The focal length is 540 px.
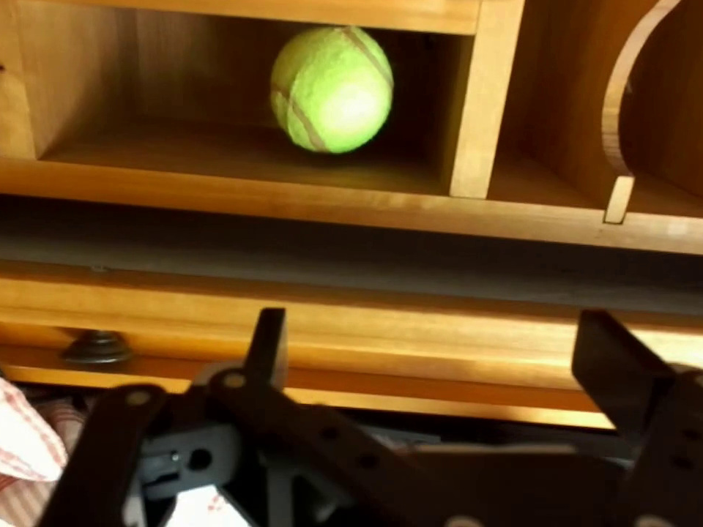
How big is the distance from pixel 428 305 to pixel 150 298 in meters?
0.116

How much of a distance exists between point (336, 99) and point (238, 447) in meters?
0.190

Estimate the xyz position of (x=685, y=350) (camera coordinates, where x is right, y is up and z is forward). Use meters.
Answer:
(0.138, -0.036, 0.229)

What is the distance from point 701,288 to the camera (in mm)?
287

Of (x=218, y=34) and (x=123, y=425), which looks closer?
(x=123, y=425)

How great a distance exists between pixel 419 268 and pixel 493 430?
0.090 m

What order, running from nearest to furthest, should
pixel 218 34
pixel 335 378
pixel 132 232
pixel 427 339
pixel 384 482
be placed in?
pixel 384 482 → pixel 427 339 → pixel 335 378 → pixel 132 232 → pixel 218 34

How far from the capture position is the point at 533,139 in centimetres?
35.8

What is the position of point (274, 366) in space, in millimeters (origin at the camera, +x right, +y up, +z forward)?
(-18, -24, 127)

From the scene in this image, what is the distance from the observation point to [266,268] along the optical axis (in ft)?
0.894

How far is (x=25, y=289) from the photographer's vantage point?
21.1 centimetres

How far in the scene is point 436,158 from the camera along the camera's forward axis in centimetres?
29.3

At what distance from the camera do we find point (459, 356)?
0.232 meters

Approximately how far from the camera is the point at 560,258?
30.9 centimetres

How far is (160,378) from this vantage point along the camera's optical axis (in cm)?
23.5

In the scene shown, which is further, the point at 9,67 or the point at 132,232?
the point at 132,232

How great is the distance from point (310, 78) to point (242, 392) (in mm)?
189
